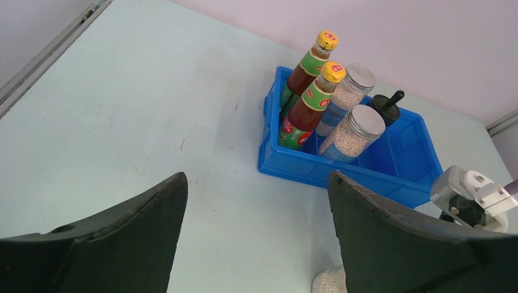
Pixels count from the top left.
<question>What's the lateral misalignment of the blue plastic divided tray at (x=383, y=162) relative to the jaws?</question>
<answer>24.8cm to the right</answer>
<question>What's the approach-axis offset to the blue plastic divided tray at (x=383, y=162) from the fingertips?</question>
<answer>22.7cm</answer>
